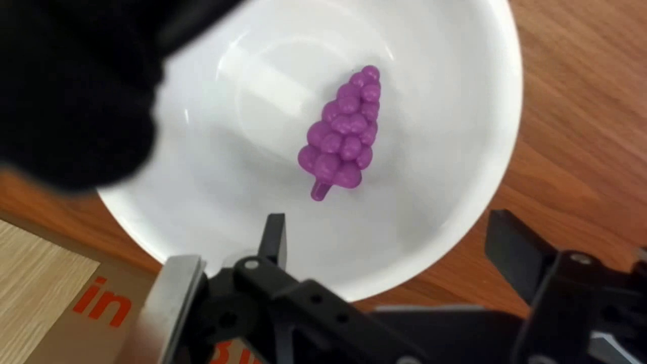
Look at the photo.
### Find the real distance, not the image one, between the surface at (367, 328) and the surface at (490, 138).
0.134 metres

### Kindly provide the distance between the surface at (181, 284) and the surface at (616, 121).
0.284 metres

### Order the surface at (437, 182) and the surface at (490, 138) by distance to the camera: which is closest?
the surface at (490, 138)

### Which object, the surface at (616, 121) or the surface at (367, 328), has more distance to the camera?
the surface at (616, 121)

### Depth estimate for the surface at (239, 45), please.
0.225 metres

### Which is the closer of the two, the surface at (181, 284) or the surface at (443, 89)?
the surface at (181, 284)

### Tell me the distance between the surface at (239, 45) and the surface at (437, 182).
0.143 metres

